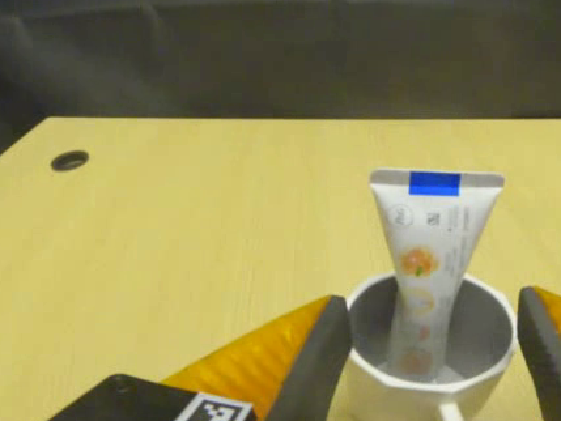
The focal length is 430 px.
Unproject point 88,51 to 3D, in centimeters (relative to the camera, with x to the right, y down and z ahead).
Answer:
(-38.0, -29.0, 66.9)

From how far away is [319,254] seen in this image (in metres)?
0.368

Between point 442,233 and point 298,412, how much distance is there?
3.51 inches

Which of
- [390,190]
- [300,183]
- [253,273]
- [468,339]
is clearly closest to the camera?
[390,190]

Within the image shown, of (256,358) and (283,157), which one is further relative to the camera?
(283,157)

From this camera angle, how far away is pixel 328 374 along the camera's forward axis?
13.1 centimetres

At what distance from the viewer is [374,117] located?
622 mm

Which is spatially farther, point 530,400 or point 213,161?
point 213,161

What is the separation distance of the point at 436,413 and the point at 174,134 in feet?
1.774

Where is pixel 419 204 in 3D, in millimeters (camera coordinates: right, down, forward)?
(49, -2, 143)

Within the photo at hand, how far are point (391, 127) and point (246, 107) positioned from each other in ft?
0.788

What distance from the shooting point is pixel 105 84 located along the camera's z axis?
0.705 m

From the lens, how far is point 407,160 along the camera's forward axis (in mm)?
497

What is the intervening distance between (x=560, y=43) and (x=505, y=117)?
0.163 m

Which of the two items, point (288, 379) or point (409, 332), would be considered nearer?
point (288, 379)

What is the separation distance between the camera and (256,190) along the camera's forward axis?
46.1 cm

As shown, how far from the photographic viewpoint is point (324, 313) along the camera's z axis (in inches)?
5.88

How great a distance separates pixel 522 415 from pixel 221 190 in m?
0.373

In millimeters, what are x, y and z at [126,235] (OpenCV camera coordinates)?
(-156, 35, 401)

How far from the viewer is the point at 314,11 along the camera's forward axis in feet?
1.750

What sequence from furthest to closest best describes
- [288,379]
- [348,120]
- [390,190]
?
[348,120]
[390,190]
[288,379]

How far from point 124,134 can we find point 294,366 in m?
0.583

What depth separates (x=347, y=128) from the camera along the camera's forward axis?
587 mm
